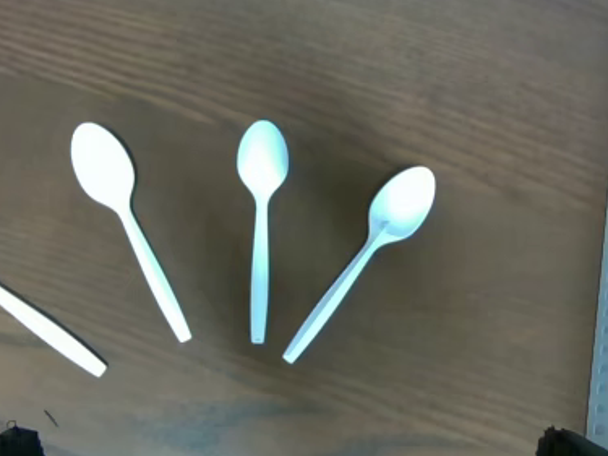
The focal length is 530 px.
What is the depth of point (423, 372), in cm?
35.2
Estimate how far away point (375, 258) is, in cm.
37.2
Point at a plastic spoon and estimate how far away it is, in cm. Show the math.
Location: (102, 163)
Opposite edges: (81, 124), (188, 339)
Apparent span = √((188 − 81)² + (339 − 124)²) = 240 px
Real span ≈ 16.9 cm
Depth = focal length × real span ÷ apparent span = 530 × 16.9 ÷ 240 = 37.3 cm
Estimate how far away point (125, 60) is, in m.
0.404
